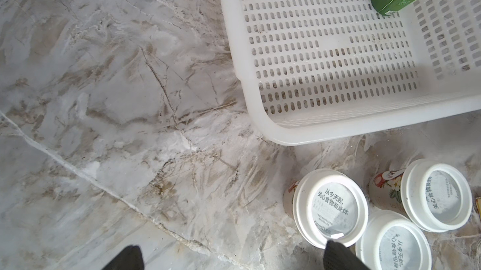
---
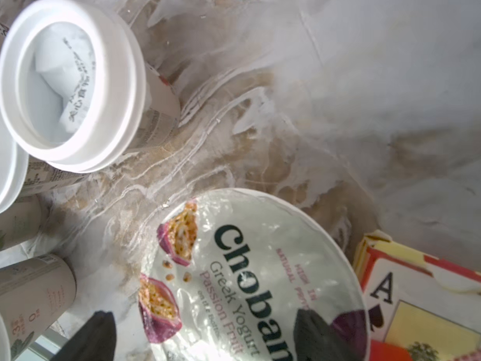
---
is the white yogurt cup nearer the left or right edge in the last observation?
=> left
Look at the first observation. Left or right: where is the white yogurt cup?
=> right
